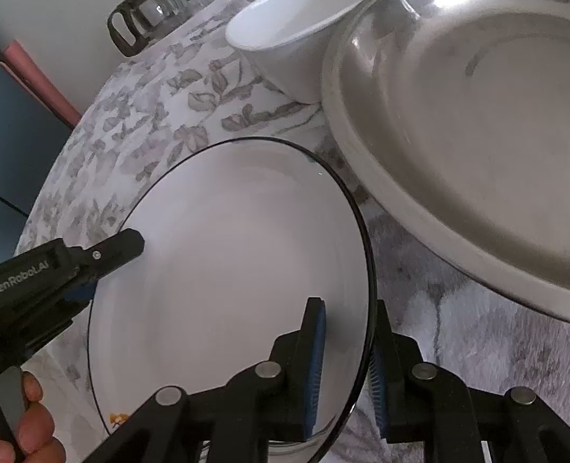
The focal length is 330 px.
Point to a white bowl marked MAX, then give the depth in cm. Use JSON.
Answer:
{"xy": [302, 12], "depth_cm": 22.7}

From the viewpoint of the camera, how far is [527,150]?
0.105m

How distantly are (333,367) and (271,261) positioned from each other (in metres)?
0.062

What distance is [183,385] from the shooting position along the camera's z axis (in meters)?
0.162

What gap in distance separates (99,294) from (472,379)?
217 millimetres

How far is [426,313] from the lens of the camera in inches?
4.95

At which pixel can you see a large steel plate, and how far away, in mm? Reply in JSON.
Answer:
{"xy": [547, 145], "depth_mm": 101}

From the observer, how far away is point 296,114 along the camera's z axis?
8.59 inches

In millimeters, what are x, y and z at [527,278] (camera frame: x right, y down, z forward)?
(58, 12, 62)

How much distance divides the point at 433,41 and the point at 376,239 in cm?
11.8

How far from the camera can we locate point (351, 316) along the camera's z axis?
120 millimetres

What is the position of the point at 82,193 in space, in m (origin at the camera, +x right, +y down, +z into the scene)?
(-0.254, -0.044, 0.346)

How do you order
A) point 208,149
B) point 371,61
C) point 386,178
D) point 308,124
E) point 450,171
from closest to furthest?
point 386,178 → point 450,171 → point 371,61 → point 208,149 → point 308,124

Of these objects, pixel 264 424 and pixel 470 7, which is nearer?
pixel 264 424

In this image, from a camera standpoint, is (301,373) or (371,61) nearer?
(301,373)

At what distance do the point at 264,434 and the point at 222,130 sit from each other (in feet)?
0.744

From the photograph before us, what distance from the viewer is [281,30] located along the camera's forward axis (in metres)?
0.235

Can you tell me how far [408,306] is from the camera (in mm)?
131

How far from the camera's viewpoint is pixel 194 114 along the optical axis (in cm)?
28.5
